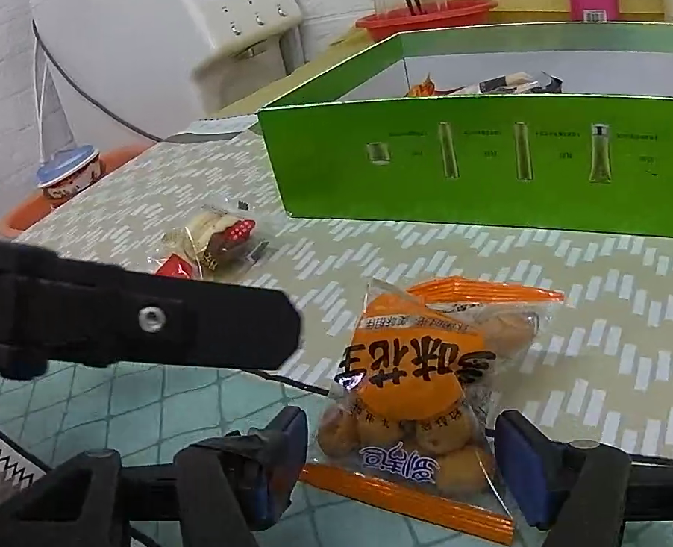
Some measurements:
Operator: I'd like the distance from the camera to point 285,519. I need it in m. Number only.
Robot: 0.159
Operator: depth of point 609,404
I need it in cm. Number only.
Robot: 16.2
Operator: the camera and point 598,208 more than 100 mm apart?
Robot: yes
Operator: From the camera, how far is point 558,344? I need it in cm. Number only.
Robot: 19.1
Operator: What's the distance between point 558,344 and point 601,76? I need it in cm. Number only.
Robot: 28.6
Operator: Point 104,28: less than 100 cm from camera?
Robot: yes
